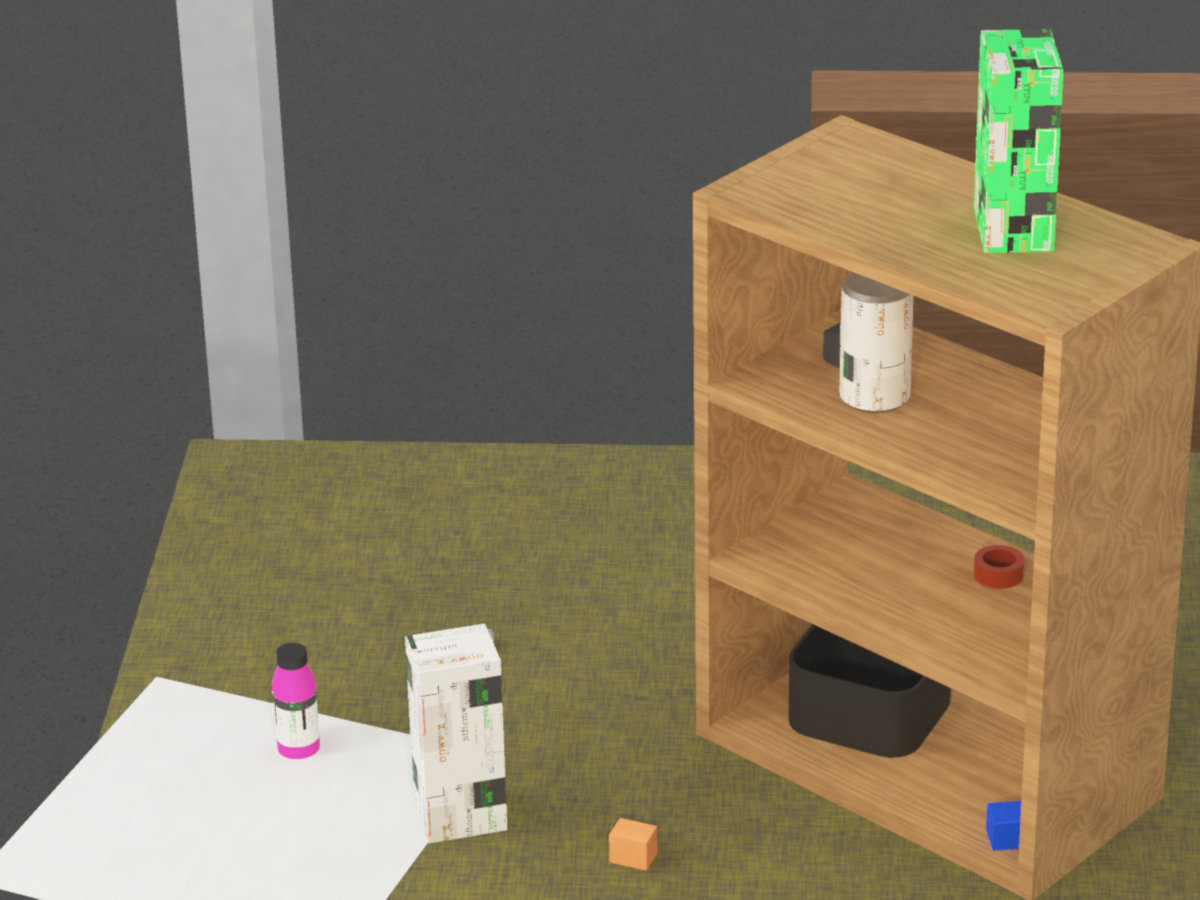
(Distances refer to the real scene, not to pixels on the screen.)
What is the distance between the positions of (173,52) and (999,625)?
3.757 meters

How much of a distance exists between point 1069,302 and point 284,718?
933 mm

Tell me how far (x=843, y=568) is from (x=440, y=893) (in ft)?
1.627

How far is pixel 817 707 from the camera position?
3.504 m

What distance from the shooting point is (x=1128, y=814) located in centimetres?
341.5

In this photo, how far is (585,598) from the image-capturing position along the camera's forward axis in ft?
12.408

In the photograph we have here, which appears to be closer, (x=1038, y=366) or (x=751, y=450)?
(x=751, y=450)

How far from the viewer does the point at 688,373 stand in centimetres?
568.4

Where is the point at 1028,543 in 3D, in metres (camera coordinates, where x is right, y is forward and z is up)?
(0.464, 3.859, -0.101)

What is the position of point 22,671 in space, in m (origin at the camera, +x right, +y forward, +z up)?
(-0.810, 4.993, -0.310)

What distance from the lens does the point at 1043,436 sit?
3.077 meters

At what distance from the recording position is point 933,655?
129.91 inches

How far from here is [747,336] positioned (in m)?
3.368

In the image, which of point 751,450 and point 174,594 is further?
point 174,594

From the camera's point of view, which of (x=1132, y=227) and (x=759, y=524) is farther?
(x=759, y=524)

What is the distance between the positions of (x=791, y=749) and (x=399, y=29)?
11.712 ft

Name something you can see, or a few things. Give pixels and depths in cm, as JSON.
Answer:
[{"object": "block", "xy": [1003, 825], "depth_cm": 334.8}, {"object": "box", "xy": [1018, 140], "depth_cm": 308.8}]

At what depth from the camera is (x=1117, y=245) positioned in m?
3.153
